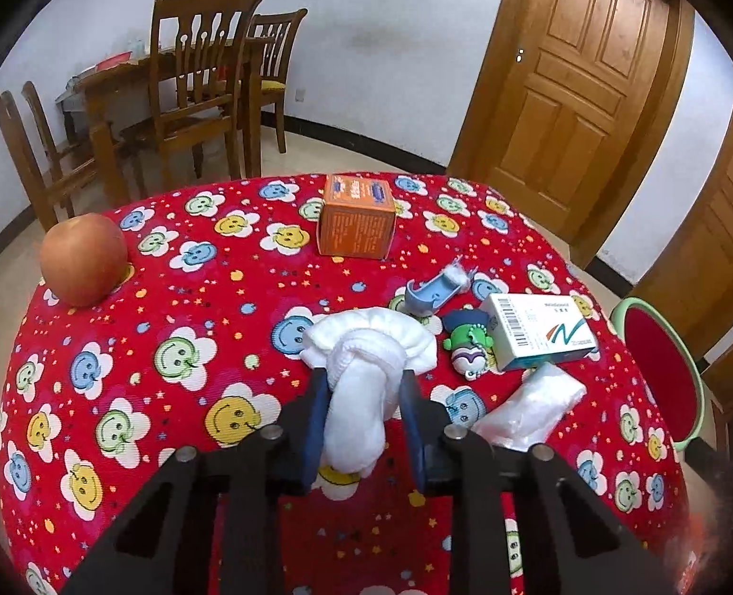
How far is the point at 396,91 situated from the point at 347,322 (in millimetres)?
1683

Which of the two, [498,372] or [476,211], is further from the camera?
[476,211]

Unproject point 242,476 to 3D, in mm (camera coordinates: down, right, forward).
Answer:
(43, -30, 56)

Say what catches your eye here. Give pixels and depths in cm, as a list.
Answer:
- green toy [469, 350]: 15.3 cm
- white knotted cloth [366, 363]: 11.0 cm

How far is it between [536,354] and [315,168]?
5.150ft

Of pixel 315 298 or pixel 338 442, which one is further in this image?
pixel 315 298

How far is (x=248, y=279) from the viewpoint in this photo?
0.597 ft

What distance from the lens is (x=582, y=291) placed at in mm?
239

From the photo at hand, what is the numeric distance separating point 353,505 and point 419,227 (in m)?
0.22

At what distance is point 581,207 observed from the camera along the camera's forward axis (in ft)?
4.33

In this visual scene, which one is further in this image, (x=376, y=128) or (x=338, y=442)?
(x=376, y=128)

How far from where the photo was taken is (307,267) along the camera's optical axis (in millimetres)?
198

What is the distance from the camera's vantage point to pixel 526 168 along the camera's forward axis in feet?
4.62

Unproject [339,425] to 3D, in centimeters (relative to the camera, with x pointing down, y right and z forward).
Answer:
(4.4, -0.9, 9.3)

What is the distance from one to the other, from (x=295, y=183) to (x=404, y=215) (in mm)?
113

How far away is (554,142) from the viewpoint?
47.77 inches

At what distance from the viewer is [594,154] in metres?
1.09

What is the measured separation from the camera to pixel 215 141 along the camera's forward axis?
1632 millimetres
